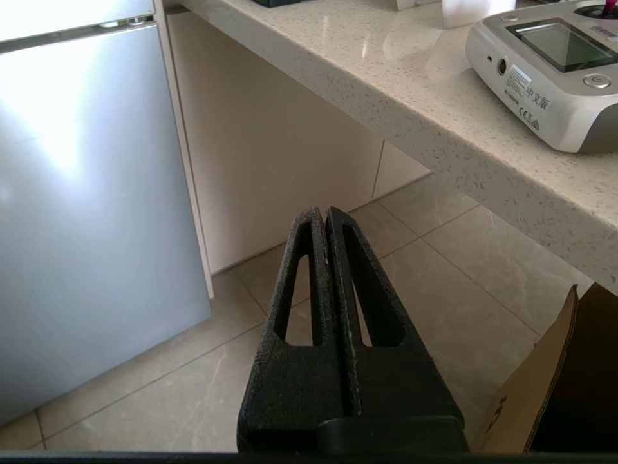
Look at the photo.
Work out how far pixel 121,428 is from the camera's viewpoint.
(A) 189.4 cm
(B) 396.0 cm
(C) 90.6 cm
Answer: C
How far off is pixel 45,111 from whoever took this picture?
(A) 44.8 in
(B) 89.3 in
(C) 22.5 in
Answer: C
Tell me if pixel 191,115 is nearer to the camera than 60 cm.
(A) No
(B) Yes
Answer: A
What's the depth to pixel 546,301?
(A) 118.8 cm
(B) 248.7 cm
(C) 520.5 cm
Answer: A
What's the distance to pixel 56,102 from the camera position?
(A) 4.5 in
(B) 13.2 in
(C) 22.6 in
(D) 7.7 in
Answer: C
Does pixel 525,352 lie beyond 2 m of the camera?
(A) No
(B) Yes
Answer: A
